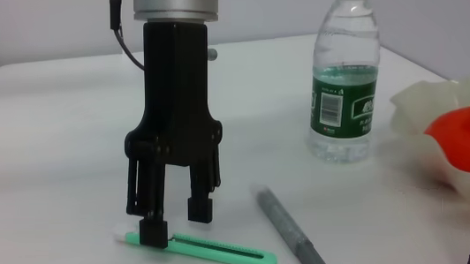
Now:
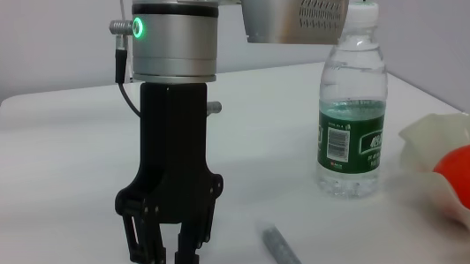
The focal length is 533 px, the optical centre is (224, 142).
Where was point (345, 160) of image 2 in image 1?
[338, 125]
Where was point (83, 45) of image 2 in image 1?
[75, 14]
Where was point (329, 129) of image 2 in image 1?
[323, 94]
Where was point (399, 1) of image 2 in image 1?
out of view
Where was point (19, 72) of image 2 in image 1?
[11, 41]
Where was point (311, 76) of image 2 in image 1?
[303, 47]
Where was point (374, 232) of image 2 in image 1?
[364, 194]
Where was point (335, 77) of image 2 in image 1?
[329, 43]
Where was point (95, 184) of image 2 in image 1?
[91, 149]
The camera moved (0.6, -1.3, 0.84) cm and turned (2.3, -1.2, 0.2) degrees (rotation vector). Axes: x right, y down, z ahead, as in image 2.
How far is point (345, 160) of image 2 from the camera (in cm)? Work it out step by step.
In image 1: (338, 125)
Lens distortion: small
Corrected for the turn = (338, 125) rotated by (-2.3, 1.2, -0.2) degrees = (350, 146)
Parallax in y = 146 - 160 = -14 px
Pixels from centre = 146 - 142 = 4 px
Depth = (focal length · move down - pixels from centre · move ahead) / parallax = (533 · (-1.3) - 4 · 0.84) / (-14) = (-692.9 - 3.36) / (-14) = -696.26 / (-14) = 49.7 cm
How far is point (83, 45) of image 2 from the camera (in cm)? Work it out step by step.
In image 1: (75, 14)
Lens distortion: small
Corrected for the turn = (75, 14) rotated by (-2.3, 1.2, -0.2) degrees = (88, 38)
Parallax in y = 38 - 45 = -7 px, too small to triangulate
Depth ≈ 84.3 cm
